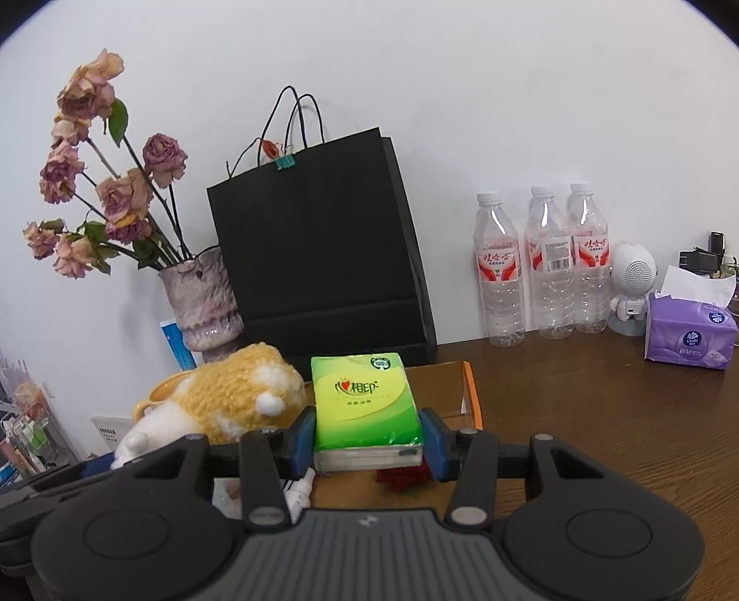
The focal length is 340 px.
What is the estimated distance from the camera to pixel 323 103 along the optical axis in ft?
1.402

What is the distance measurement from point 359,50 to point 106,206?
0.416 metres

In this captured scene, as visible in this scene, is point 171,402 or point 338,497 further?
point 338,497

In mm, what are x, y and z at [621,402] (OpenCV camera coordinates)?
(283, 77, 305)

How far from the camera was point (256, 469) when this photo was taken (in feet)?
0.235

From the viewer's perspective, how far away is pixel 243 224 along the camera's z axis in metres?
0.410

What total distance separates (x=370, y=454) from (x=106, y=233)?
45.6cm

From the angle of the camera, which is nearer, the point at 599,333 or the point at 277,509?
the point at 277,509

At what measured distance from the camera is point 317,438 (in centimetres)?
12.9

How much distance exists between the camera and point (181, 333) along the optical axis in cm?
51.5

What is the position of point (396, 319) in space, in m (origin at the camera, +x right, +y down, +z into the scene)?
(0.032, -0.018, 0.416)

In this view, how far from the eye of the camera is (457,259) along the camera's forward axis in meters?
0.497

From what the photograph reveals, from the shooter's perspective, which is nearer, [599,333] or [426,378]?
[426,378]

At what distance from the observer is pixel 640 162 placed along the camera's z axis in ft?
1.175

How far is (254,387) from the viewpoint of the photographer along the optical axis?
0.550 ft

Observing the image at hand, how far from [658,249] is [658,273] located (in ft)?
0.134

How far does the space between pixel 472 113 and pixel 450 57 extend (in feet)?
0.315

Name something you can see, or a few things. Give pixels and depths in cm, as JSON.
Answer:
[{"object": "table", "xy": [600, 416], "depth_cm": 30.2}, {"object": "green tissue pack", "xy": [364, 402], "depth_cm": 14.4}]
